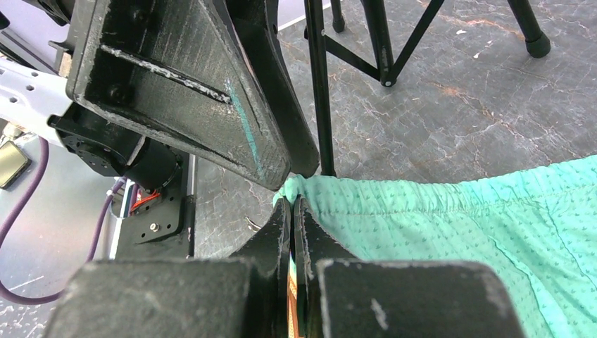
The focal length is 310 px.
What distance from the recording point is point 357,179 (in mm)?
323

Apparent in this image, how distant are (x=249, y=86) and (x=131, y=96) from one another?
0.169ft

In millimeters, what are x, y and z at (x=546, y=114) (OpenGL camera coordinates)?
(235, 52, -283)

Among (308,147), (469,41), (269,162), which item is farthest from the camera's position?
(469,41)

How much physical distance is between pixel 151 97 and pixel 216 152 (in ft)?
0.115

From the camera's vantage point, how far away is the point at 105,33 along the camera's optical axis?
0.106m

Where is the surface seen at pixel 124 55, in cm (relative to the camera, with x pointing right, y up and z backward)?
(-6.2, 4.2, -10.9)

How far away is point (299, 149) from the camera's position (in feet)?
0.503

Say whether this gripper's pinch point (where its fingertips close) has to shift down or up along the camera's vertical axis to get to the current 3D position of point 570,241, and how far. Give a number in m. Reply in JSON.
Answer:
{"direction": "down", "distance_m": 0.032}

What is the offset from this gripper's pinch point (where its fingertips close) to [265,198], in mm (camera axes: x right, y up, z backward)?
(-35, -16, -207)

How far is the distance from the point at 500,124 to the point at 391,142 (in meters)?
0.104

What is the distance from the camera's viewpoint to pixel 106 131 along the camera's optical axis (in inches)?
12.69

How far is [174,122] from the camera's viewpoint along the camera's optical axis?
0.119 m

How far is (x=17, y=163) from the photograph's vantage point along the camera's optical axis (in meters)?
0.629

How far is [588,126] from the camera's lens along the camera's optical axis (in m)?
0.264

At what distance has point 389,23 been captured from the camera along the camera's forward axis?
0.428 metres

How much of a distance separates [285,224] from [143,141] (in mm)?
317

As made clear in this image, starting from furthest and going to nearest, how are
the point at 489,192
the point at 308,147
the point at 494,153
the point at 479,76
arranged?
the point at 479,76
the point at 494,153
the point at 489,192
the point at 308,147

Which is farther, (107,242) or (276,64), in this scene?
(107,242)

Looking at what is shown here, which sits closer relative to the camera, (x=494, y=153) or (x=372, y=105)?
(x=494, y=153)

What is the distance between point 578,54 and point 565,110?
72mm

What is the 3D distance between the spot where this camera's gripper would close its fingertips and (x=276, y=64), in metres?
0.070

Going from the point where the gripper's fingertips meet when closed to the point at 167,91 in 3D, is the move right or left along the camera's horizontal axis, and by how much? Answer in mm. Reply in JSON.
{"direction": "left", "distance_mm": 49}

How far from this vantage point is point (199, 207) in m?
0.389

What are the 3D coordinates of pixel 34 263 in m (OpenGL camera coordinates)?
(-0.397, -0.140, -0.456)

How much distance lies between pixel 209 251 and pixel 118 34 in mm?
281

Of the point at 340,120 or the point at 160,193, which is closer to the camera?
the point at 340,120
